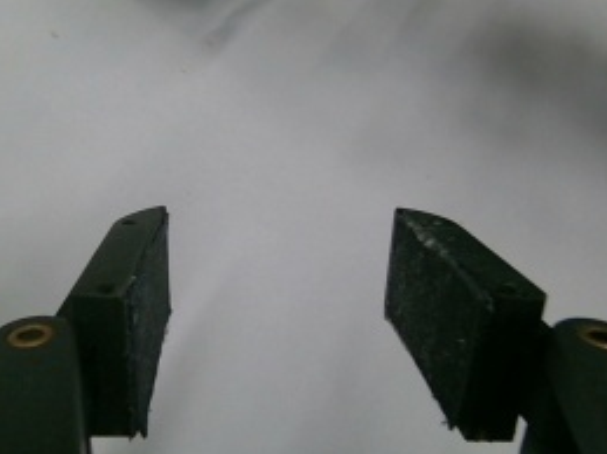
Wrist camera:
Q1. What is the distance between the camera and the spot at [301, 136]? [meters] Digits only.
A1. 0.224

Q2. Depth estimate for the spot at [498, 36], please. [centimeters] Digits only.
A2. 32.4

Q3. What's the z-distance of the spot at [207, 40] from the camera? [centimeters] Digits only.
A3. 23.0

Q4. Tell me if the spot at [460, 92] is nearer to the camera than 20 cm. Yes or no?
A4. No.

